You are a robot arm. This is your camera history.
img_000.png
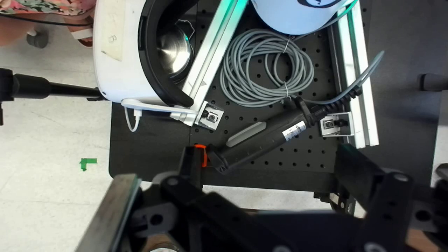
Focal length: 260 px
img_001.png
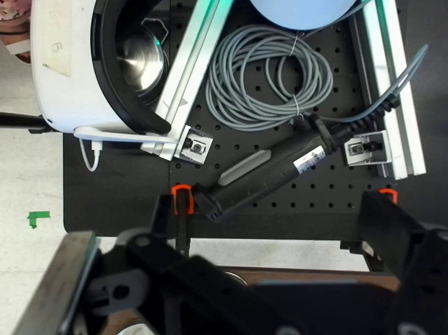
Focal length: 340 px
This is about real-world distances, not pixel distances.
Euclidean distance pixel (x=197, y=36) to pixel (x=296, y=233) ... 30 cm
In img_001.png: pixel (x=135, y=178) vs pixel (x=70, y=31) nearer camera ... pixel (x=70, y=31)
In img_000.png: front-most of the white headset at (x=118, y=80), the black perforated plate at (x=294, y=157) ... the white headset
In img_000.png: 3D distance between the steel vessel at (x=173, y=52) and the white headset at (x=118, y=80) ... 13 cm
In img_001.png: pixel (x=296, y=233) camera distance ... 49 cm
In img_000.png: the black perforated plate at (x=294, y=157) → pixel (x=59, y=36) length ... 122 cm
